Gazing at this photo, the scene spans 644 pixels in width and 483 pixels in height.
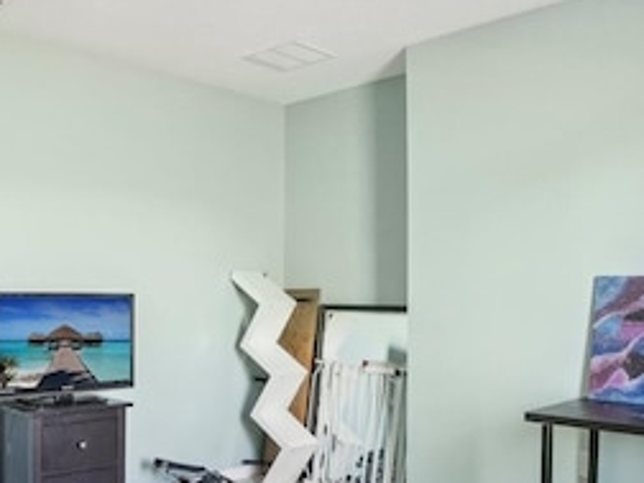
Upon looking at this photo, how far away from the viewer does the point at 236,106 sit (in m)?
4.94

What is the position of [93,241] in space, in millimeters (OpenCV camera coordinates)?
(-1270, 0, 4021)

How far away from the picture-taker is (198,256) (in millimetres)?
4603

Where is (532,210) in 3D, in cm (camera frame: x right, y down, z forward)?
(94, -13, 373)

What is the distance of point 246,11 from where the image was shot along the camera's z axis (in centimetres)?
356

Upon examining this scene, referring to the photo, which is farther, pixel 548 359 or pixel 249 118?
pixel 249 118

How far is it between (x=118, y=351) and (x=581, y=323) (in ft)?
7.11

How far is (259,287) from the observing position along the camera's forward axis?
4.79 meters

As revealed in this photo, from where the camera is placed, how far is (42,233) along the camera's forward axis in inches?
149

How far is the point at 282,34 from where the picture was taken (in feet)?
12.8

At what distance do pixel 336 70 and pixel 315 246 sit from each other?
3.78 feet

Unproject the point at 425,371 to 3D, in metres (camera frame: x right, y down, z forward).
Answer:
(0.51, 0.68, 4.00)

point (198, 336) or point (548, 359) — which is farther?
point (198, 336)

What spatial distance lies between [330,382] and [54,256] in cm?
188

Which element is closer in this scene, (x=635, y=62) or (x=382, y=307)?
(x=635, y=62)

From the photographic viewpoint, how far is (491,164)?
3863mm

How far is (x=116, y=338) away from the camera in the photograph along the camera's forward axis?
12.2 ft

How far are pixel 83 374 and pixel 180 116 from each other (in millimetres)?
1769

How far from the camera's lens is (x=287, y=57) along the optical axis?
4258 mm

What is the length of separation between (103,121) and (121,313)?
112 centimetres

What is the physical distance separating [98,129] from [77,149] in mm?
186
